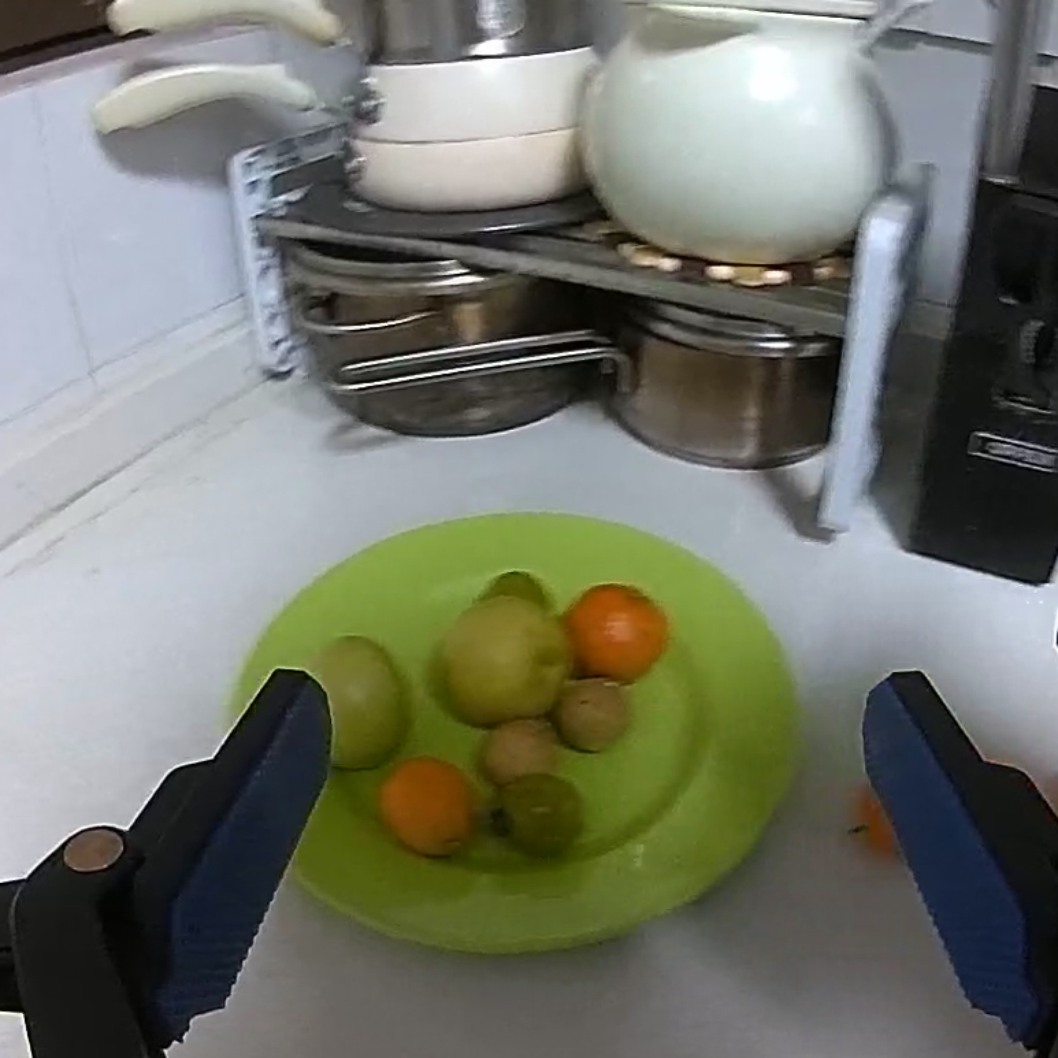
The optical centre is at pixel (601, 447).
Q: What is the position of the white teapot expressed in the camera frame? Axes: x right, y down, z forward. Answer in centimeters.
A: (6.0, -13.8, 33.4)
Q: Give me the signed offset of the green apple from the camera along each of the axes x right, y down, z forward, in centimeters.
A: (-3.2, 7.2, 29.6)
